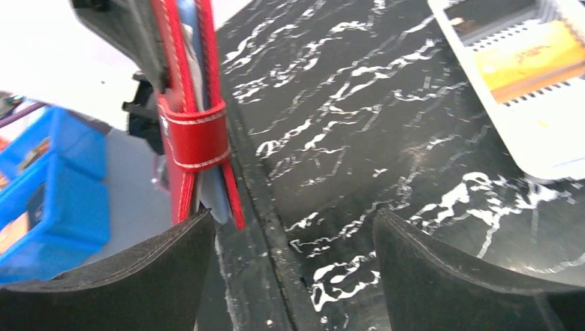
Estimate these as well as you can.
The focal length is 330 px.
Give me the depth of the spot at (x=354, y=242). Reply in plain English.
The estimated depth of the spot at (x=354, y=242) from the camera is 13.7 inches.
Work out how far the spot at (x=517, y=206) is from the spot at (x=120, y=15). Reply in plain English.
The actual distance between the spot at (x=517, y=206) and the spot at (x=120, y=15) is close to 13.2 inches.
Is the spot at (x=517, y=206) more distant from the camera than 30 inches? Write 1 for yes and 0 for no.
0
